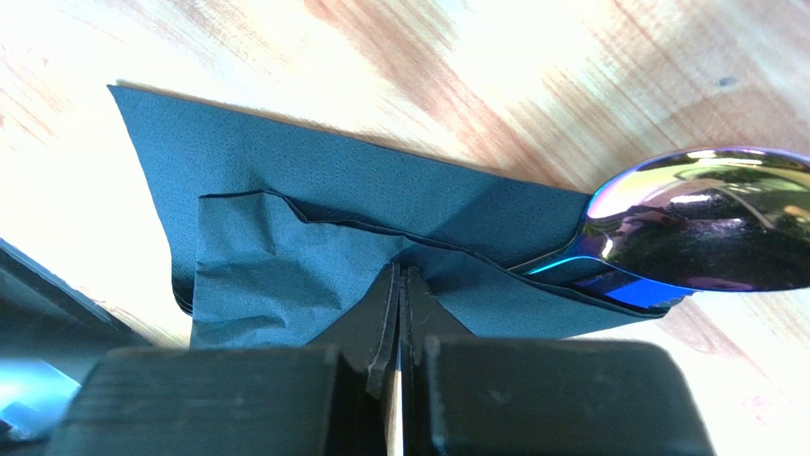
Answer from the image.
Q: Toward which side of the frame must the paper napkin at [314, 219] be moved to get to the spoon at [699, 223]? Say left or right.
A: right
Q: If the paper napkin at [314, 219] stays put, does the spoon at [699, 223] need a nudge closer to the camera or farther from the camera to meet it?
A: farther
